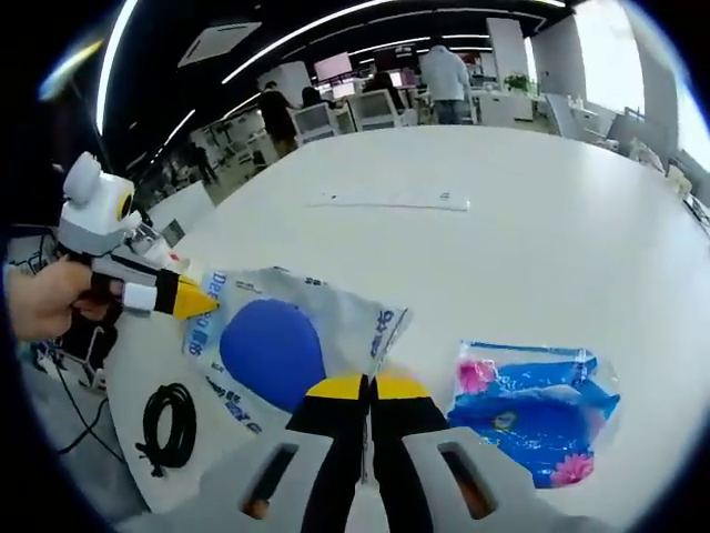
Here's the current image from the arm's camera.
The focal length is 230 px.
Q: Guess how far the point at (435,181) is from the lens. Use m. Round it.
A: Approx. 0.37 m.
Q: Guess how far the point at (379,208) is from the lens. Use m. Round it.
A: Approx. 0.35 m.
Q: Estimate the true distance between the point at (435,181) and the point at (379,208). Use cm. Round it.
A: Approx. 12 cm.
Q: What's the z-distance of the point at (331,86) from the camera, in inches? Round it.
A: Approx. 102 in.
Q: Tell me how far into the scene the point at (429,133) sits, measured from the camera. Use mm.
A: Approx. 624 mm.
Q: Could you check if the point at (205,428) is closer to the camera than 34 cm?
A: Yes.
